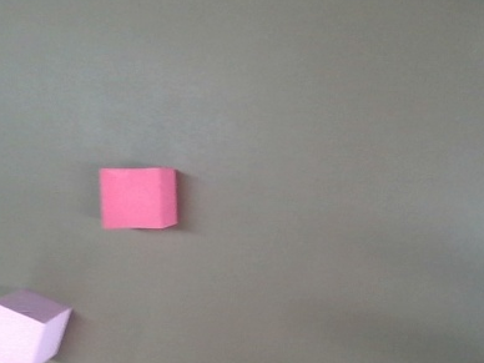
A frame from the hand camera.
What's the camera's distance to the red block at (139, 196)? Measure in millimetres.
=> 466 millimetres
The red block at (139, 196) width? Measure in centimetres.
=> 7.6 centimetres
